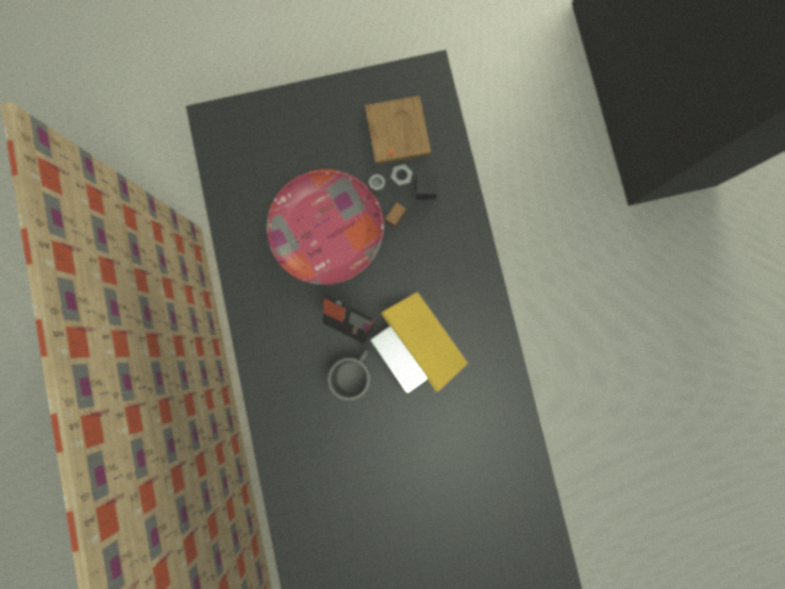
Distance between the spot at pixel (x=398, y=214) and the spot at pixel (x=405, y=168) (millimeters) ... 98
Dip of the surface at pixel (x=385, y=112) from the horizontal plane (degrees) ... 1
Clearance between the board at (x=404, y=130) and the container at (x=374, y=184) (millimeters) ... 34
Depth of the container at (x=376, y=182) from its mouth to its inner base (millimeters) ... 30
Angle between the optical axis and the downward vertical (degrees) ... 6
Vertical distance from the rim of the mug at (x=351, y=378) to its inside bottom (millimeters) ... 82
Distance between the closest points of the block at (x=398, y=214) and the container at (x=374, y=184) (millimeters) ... 41
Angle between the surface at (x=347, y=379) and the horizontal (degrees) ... 0
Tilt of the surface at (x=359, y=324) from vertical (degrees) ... 18
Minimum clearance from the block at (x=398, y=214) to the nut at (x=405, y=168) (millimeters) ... 39
